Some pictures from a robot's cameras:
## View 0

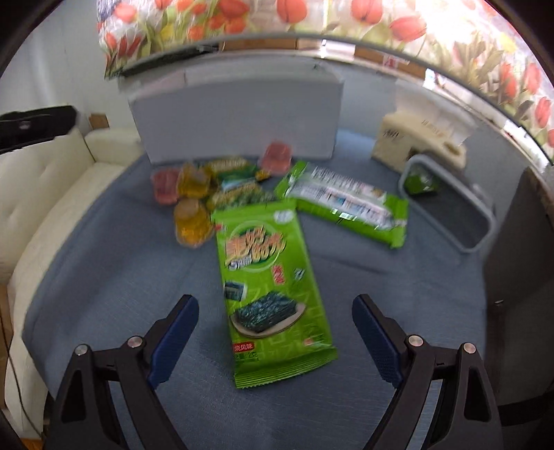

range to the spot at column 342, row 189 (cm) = 22.4
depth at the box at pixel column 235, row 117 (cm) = 23.4
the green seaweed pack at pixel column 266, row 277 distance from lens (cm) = 16.0
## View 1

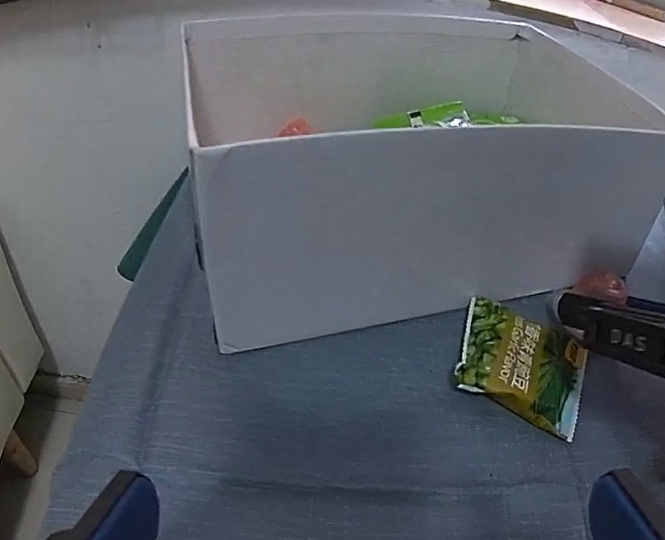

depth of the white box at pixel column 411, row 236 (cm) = 25.1
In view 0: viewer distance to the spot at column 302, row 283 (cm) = 15.7
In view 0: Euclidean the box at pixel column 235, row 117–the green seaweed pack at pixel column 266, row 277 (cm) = 20.1
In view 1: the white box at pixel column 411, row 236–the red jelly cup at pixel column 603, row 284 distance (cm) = 12.6
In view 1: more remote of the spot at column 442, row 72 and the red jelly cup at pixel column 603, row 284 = spot at column 442, row 72
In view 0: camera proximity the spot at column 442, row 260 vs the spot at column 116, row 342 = spot at column 116, row 342
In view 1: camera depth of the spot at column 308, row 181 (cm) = 21.4
